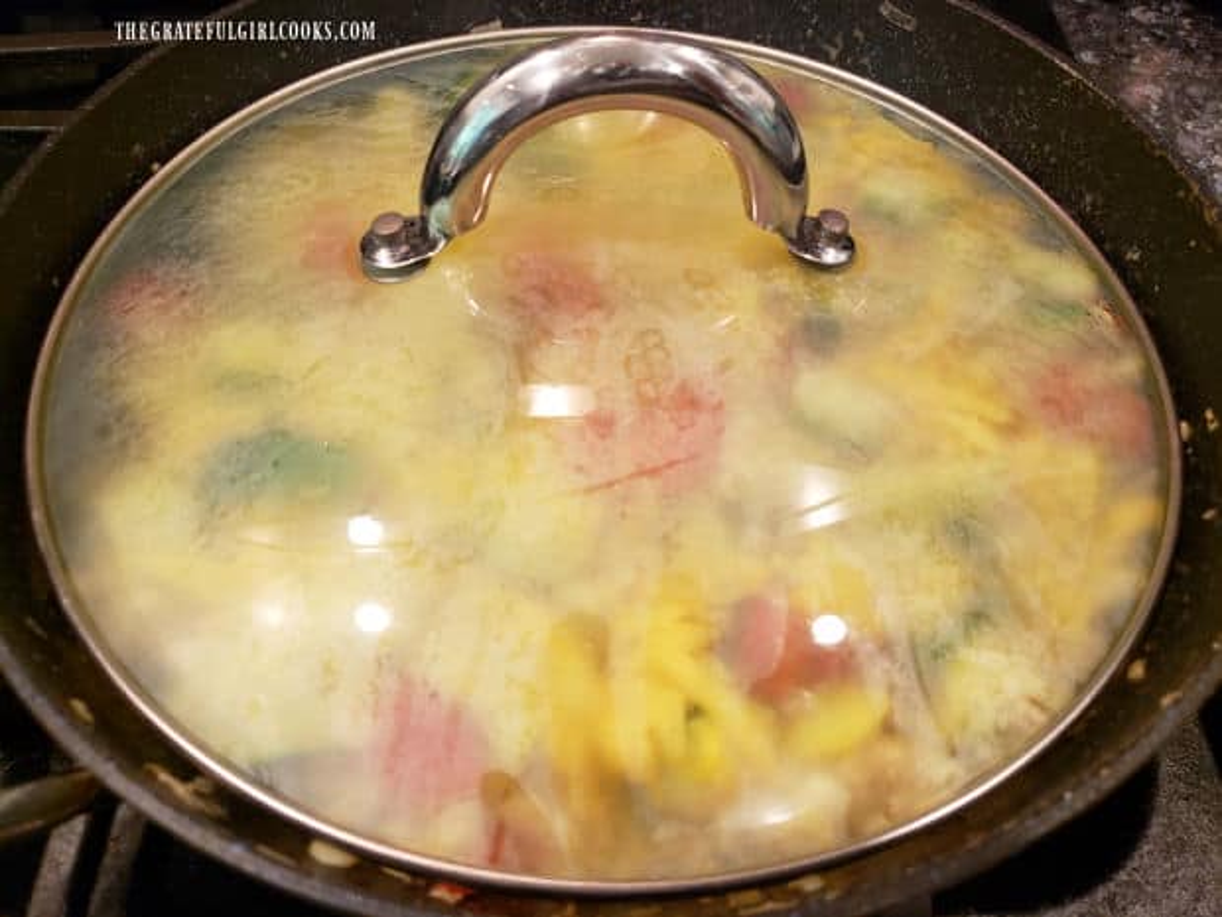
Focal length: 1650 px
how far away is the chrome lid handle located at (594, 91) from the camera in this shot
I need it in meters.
Looks like 0.400 m.
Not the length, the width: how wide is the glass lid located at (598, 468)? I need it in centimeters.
Best guess: 28.9 cm.
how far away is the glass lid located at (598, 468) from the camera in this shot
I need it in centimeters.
About 41.4 cm.
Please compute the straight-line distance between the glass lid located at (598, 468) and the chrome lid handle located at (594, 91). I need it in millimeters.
I'd say 92 mm.
